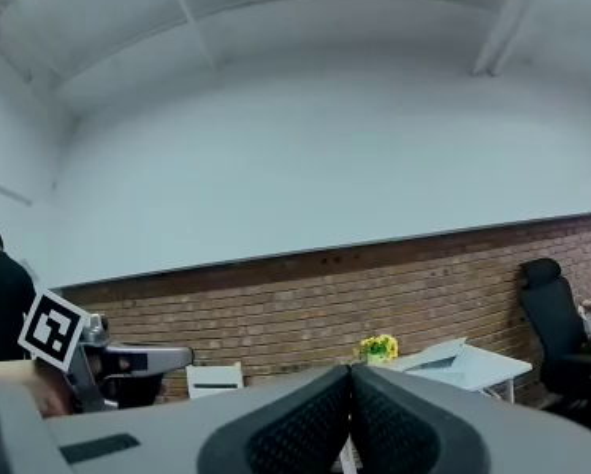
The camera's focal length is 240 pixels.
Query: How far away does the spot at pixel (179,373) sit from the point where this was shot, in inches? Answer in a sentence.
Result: In camera coordinates, the spot at pixel (179,373) has a depth of 53.0 inches.
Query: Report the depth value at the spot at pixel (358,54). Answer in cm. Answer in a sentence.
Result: Seen from the camera, the spot at pixel (358,54) lies at a depth of 159.7 centimetres.
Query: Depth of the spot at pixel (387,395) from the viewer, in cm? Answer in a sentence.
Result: The spot at pixel (387,395) sits 7.1 centimetres from the camera.
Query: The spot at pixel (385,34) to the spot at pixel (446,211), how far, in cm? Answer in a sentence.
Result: The segment joining the spot at pixel (385,34) and the spot at pixel (446,211) has a length of 161.6 centimetres.
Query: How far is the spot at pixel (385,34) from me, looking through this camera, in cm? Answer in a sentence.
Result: The z-distance from the camera to the spot at pixel (385,34) is 157.5 centimetres.
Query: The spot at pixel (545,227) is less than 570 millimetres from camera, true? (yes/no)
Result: no
